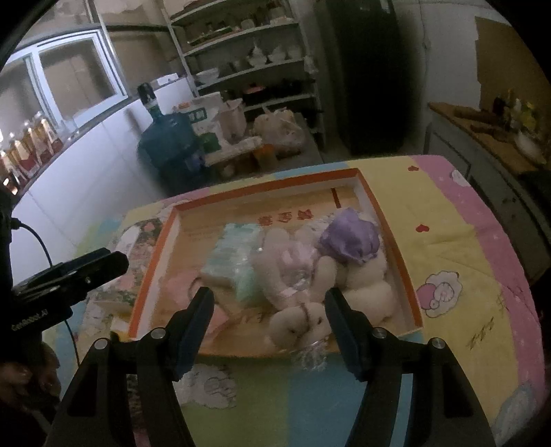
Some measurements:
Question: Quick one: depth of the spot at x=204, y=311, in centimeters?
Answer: 9.8

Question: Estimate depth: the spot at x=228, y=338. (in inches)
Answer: 7.6

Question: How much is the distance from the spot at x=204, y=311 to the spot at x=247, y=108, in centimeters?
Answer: 182.9

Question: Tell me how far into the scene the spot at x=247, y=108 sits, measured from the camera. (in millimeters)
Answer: 1550

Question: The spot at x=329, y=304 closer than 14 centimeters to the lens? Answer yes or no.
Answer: yes

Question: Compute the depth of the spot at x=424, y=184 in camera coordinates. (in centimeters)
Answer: 26.1

